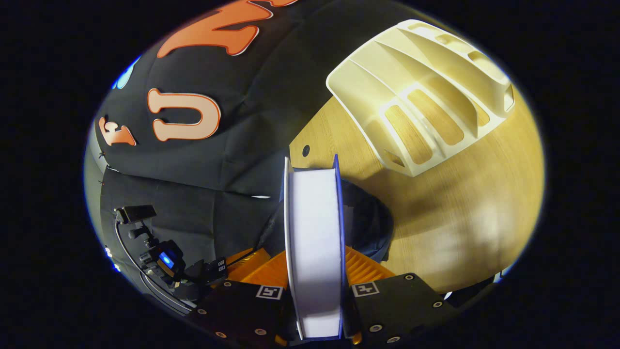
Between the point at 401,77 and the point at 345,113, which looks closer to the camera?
the point at 401,77

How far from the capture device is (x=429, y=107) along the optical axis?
9.02 inches

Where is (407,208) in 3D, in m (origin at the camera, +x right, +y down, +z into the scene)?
(0.227, 0.080, 0.305)

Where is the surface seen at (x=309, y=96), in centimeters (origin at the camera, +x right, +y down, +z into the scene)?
(-0.3, -32.3, 46.8)

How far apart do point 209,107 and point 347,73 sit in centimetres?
42.1

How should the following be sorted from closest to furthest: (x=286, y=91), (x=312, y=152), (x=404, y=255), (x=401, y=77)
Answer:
1. (x=401, y=77)
2. (x=404, y=255)
3. (x=286, y=91)
4. (x=312, y=152)

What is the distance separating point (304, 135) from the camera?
0.66 metres

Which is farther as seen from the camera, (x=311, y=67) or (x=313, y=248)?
(x=311, y=67)

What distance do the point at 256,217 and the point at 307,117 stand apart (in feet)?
2.08

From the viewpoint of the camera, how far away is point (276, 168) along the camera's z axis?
2.674ft

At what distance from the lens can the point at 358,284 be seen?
65 mm

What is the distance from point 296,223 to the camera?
9.9 cm

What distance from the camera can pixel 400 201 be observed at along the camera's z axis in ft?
1.05

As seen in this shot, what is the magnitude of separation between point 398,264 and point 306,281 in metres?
0.38

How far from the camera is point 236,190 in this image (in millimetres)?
778

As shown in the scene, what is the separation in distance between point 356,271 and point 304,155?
595mm

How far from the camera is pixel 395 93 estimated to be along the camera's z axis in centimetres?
28.3

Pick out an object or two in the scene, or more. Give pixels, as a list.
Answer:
- counter (459,218)
